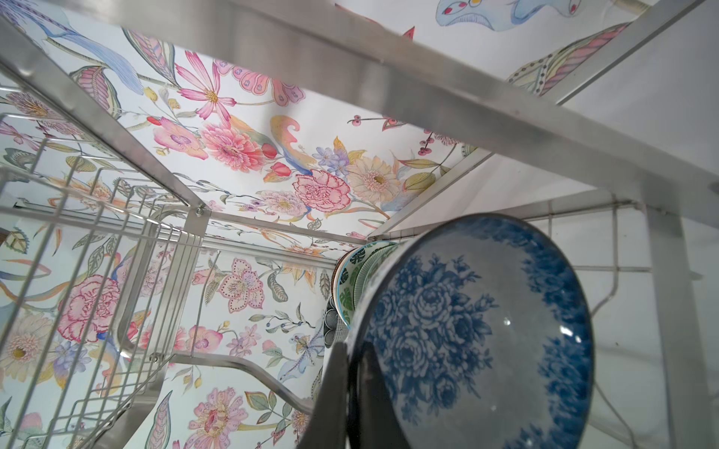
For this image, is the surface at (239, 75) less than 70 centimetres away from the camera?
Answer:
yes
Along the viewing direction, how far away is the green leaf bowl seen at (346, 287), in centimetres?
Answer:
31.8
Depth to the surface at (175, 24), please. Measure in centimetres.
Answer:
5.8
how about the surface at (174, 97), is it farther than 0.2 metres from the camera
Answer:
yes
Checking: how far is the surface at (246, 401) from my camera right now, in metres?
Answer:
0.757
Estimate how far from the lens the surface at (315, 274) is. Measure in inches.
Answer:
37.6
